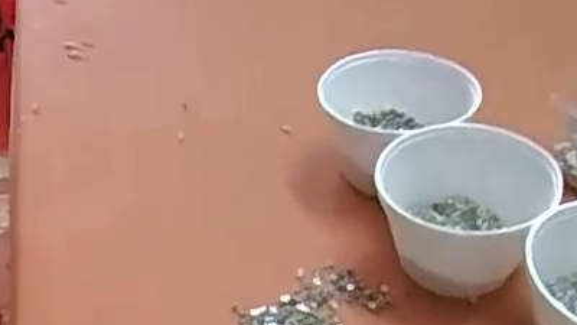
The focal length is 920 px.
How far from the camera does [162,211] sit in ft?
2.610

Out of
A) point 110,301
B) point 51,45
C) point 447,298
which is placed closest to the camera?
point 447,298

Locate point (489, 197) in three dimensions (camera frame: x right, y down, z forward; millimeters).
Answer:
(159, 27, 724)

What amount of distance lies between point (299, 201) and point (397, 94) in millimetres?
124

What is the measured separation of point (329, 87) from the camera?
785 millimetres

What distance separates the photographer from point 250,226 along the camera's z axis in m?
0.769

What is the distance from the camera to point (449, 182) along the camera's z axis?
0.712 metres

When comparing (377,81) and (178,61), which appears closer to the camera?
(377,81)

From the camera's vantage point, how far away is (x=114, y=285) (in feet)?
2.486

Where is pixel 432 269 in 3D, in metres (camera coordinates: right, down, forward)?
(0.103, 0.077, 0.660)

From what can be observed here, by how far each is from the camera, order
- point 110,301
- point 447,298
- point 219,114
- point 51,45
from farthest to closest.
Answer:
1. point 51,45
2. point 219,114
3. point 110,301
4. point 447,298

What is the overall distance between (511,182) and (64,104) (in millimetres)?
418

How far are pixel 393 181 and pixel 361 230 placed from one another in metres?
0.052

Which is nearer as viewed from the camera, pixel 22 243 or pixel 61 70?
pixel 22 243

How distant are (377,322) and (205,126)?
273 millimetres

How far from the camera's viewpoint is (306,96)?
0.842 meters

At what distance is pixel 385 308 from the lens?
672 mm

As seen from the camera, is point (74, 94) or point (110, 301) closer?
point (110, 301)

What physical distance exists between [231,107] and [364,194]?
169 mm

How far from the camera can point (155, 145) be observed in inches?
33.01

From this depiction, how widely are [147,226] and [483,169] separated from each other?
28.7 centimetres

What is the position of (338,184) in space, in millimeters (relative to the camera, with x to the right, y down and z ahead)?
(42, 18, 772)

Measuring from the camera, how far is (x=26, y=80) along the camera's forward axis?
0.883 meters
